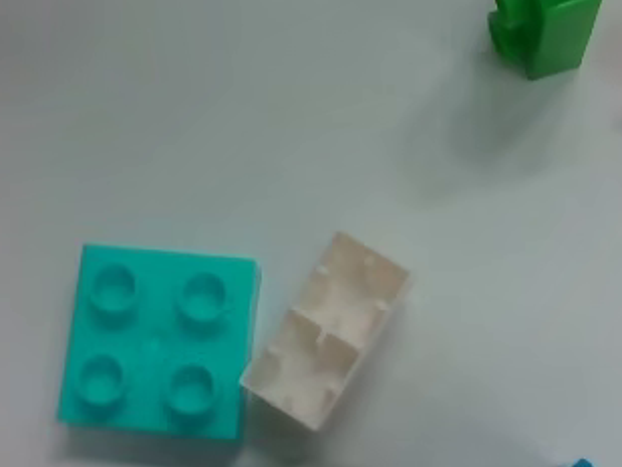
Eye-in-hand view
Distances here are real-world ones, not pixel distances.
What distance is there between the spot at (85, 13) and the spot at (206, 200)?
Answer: Around 4.4 cm
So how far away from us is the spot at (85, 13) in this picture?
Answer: Around 23.0 cm
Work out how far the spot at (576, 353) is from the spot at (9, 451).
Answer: Around 9.9 cm
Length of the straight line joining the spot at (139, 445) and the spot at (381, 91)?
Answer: Around 7.6 cm
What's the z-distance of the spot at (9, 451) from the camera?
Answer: Around 21.4 cm
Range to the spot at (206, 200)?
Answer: Around 22.1 cm
